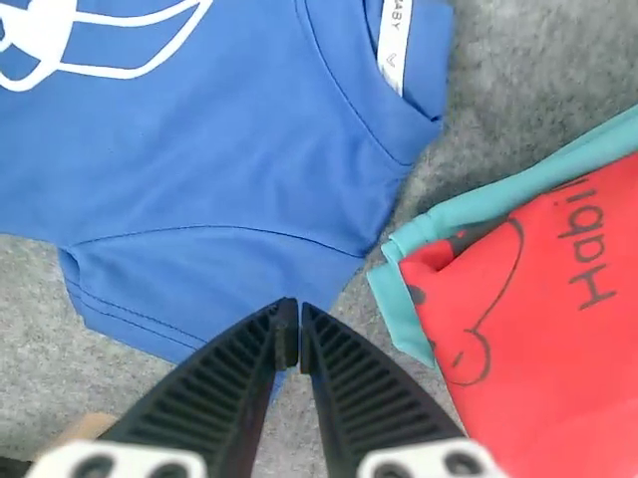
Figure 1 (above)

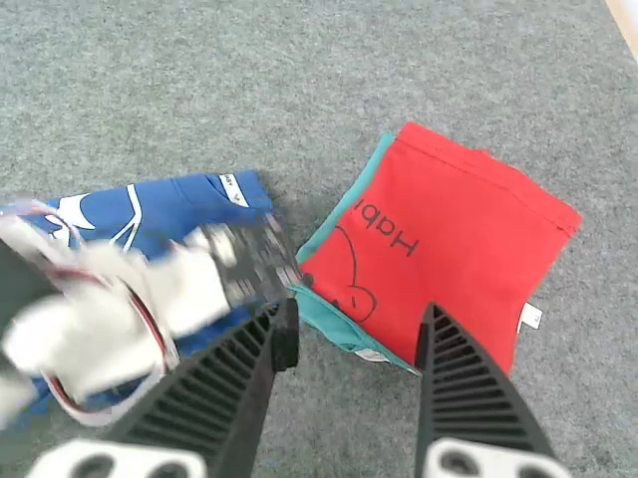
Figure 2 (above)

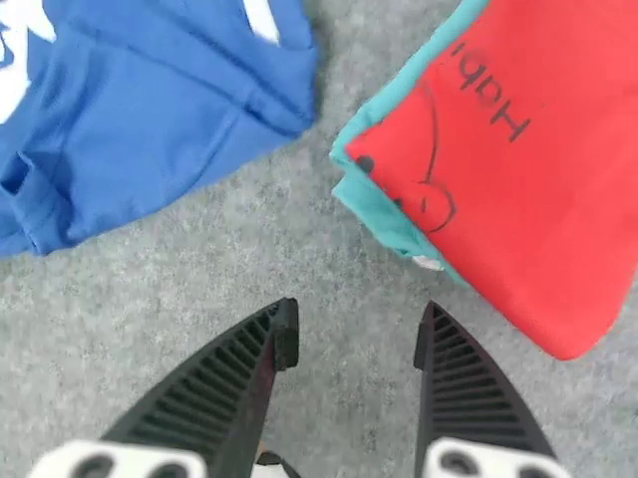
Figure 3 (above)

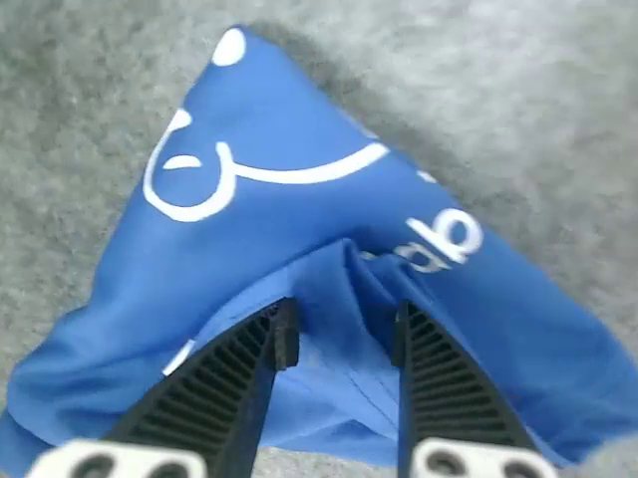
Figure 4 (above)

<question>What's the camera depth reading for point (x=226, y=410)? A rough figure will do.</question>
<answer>9 cm.</answer>
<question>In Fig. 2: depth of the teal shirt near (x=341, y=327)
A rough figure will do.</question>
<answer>30 cm.</answer>
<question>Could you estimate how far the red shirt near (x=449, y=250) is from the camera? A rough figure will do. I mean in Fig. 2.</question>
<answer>32 cm.</answer>
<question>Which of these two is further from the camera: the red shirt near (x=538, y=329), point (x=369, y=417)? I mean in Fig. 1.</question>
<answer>The red shirt near (x=538, y=329).</answer>
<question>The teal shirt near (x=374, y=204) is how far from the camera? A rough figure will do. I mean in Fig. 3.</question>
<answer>23 cm.</answer>
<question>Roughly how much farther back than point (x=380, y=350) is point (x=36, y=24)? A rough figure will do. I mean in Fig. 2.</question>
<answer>9 cm.</answer>
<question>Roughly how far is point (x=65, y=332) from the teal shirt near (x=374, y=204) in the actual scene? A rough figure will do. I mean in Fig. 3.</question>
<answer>19 cm.</answer>
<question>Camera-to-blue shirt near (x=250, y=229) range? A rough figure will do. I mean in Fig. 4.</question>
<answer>14 cm.</answer>
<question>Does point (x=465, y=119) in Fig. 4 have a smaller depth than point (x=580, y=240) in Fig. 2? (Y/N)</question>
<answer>Y.</answer>
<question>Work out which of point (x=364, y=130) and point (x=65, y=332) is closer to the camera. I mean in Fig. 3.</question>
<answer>Point (x=364, y=130).</answer>
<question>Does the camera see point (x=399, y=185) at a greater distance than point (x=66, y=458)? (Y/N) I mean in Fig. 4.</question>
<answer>Y.</answer>
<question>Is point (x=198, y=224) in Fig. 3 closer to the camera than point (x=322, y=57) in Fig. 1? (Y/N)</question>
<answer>N.</answer>
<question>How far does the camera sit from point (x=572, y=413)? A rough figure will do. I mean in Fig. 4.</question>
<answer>15 cm.</answer>
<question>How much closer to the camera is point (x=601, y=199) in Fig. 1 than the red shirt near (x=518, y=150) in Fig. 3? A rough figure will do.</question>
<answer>5 cm.</answer>
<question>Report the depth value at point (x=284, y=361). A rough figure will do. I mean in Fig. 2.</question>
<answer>12 cm.</answer>
